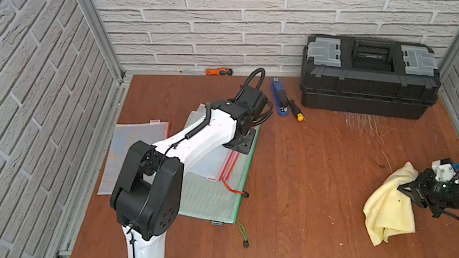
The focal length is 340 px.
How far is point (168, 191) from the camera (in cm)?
49.8
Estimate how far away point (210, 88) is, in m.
1.18
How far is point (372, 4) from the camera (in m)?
1.05
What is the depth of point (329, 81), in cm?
101.4
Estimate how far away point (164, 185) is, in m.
0.50
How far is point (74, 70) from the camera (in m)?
0.98
